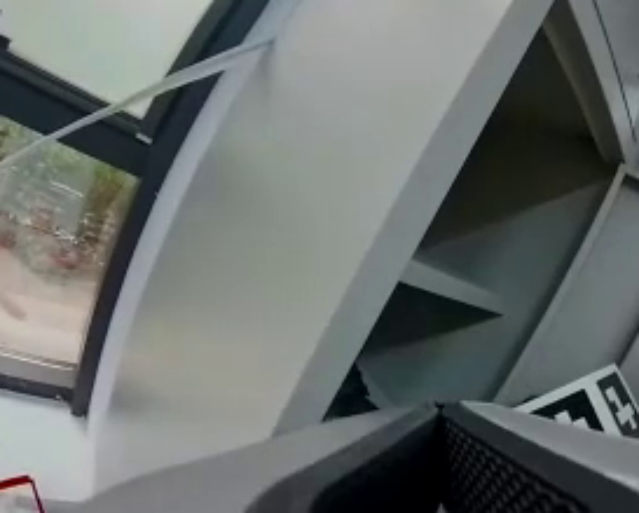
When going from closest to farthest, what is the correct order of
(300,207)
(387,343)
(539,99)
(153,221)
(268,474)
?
1. (268,474)
2. (300,207)
3. (539,99)
4. (387,343)
5. (153,221)

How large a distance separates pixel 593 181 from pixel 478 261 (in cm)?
18.0

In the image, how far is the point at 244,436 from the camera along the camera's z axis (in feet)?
0.70

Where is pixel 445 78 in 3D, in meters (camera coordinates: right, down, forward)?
(0.062, -0.095, 0.164)

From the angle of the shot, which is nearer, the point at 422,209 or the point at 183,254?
the point at 422,209

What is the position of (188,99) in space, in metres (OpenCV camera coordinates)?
(-0.275, -0.306, 0.692)

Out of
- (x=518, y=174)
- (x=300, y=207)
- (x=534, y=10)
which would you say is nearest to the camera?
(x=534, y=10)

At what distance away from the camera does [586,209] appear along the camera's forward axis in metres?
0.33

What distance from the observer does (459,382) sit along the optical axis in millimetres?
408

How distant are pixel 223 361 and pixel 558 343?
0.33 metres

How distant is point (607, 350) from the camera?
28.1 centimetres

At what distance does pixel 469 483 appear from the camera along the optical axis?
0.277 ft

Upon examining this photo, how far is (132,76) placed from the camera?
690 millimetres

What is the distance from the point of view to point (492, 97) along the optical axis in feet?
0.54

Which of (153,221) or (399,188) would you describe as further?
(153,221)

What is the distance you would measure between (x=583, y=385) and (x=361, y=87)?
0.833 feet

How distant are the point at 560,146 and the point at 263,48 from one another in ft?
1.43

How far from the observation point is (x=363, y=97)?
22.1cm

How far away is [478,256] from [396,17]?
1.034 ft

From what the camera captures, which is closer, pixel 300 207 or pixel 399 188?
pixel 399 188

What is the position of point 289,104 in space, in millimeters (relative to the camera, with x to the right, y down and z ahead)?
(-33, -141, 323)

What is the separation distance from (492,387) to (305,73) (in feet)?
1.32

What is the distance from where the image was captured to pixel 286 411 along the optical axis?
0.19 meters
